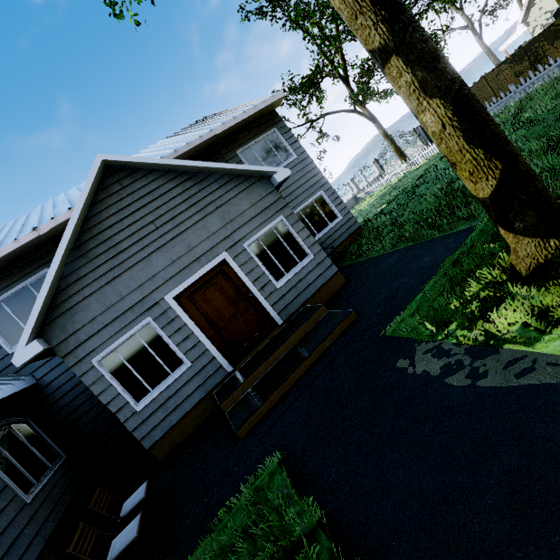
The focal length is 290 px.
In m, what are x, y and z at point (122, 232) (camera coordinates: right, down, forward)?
(-3.42, -1.05, 6.31)

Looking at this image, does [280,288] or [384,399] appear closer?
[384,399]

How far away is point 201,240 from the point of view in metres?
6.80

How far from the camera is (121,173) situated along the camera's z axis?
6.43 metres

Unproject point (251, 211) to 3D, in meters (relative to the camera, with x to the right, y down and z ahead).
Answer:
(-0.71, -1.75, 7.30)

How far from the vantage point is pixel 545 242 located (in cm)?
316

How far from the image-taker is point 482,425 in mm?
2320

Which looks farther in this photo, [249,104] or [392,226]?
[249,104]

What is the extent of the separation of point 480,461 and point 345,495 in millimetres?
1179

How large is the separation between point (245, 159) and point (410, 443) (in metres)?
10.3

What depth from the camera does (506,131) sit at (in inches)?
391

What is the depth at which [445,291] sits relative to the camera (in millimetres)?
4182

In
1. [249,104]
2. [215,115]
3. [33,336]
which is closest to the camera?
[33,336]

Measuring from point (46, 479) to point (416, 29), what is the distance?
10.1m

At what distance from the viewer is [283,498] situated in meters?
3.08

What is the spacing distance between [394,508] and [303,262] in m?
5.81

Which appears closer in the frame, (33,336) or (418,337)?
(418,337)

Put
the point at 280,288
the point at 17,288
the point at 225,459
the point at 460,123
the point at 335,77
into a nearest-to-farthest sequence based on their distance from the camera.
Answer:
the point at 460,123
the point at 225,459
the point at 280,288
the point at 17,288
the point at 335,77

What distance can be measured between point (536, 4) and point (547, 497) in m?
34.0

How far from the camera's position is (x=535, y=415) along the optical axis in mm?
2136

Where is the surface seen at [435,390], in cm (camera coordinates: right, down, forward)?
(156, 111, 291)

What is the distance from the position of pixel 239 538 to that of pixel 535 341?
3435 millimetres

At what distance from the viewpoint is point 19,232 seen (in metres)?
8.36
